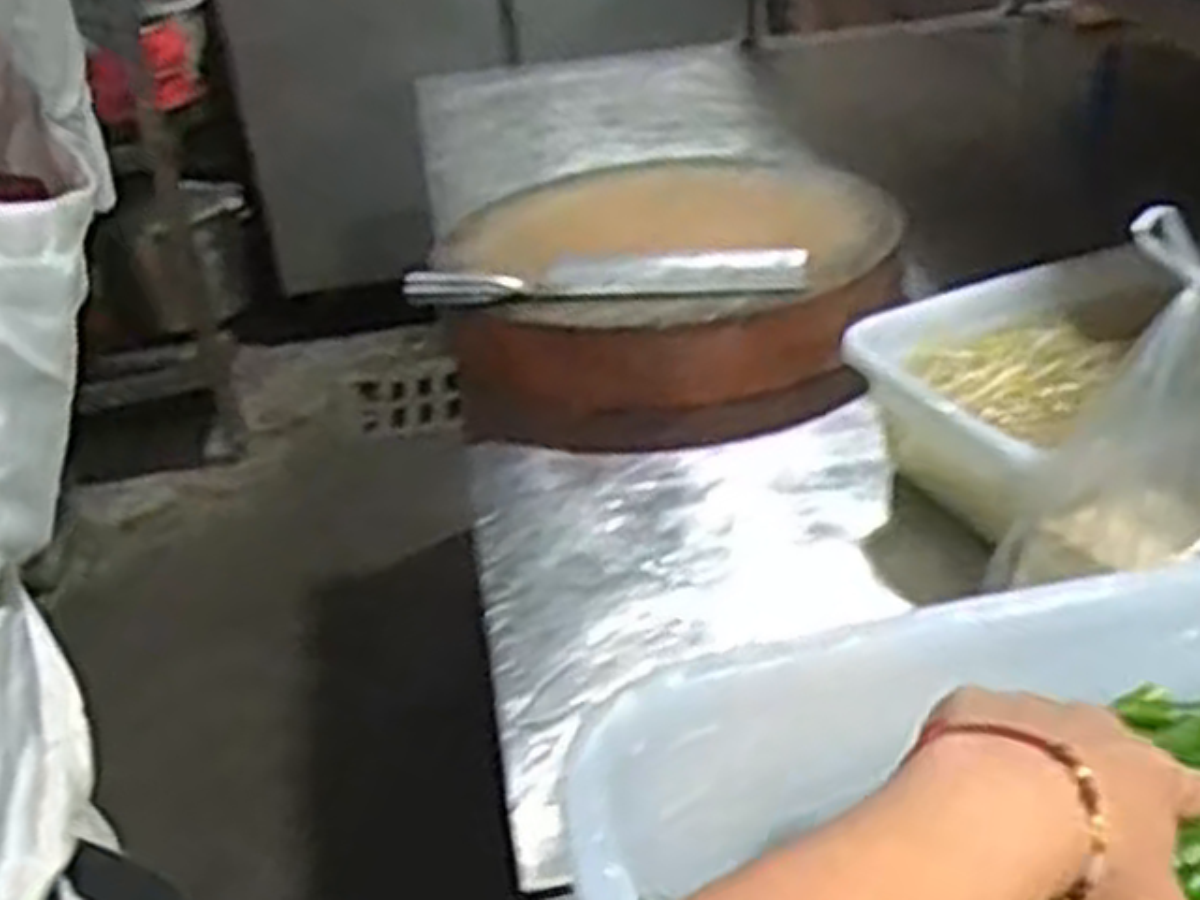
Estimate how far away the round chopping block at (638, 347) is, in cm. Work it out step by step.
Endpoints: (442, 328), (902, 282)
Physical span: about 41.9 cm
Span in pixels = sqrt((902 - 442)^2 + (328 - 282)^2) = 462 px
Focal length: about 1490 px
Distance = focal length * physical span / span in pixels = 1490 * 41.9 / 462 = 135.1 cm
